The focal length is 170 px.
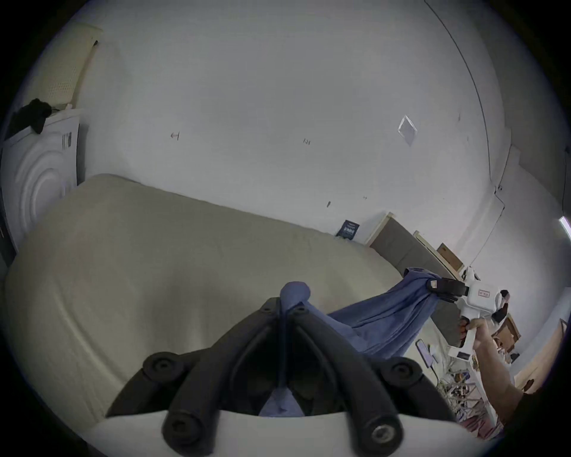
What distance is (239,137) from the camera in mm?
711

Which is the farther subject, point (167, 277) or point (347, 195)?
point (347, 195)

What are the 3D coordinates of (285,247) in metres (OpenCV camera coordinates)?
(-0.002, 0.085, 0.761)

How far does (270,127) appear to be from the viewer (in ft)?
2.38

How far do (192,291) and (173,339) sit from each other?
0.14 meters

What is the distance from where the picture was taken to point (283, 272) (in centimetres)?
61.5

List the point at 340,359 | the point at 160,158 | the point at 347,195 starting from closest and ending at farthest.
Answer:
the point at 340,359
the point at 160,158
the point at 347,195

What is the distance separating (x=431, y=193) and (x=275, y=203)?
170.3 cm

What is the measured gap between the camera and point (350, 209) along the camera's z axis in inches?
45.70

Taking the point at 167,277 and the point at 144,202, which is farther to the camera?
the point at 144,202

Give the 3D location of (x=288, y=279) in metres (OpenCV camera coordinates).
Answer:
(0.011, 0.181, 0.594)

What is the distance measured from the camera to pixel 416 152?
1.02m

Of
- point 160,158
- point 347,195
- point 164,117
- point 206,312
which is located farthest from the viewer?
point 347,195

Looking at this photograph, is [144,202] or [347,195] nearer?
[144,202]

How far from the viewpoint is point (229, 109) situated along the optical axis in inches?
24.54

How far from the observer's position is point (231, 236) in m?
0.66

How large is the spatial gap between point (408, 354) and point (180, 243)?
3.296 feet

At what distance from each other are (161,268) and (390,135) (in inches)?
54.74

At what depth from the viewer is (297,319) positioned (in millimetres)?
86

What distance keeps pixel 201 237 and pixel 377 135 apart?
1145mm

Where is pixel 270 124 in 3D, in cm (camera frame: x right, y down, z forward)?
(-7.5, -50.6, 71.6)

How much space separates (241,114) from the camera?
2.141ft

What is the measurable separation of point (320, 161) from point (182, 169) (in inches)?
29.03
